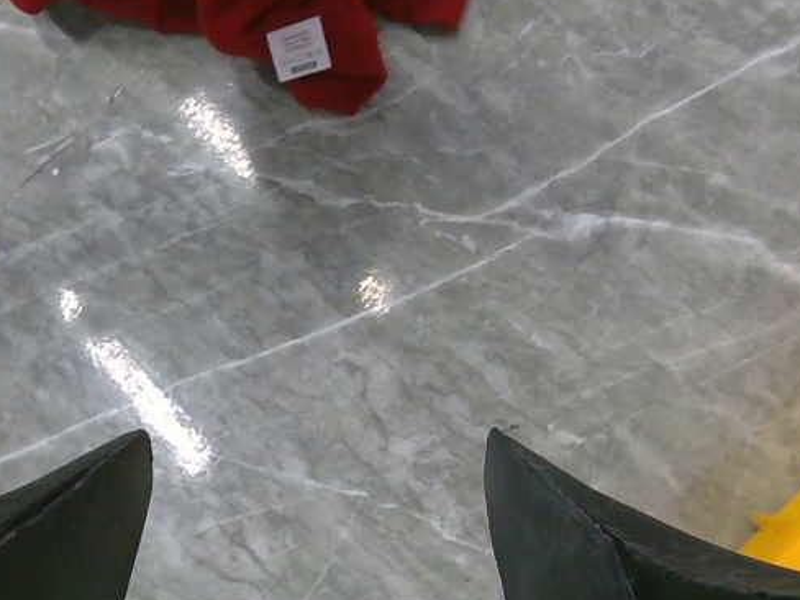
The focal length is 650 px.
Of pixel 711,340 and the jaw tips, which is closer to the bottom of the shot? the jaw tips
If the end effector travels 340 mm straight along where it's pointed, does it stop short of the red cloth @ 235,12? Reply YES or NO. NO
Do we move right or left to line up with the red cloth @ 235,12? left
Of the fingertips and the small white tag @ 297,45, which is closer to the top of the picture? the small white tag @ 297,45
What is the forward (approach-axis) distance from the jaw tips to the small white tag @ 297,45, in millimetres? approx. 224 mm
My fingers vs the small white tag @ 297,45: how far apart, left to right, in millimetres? left: 15 mm
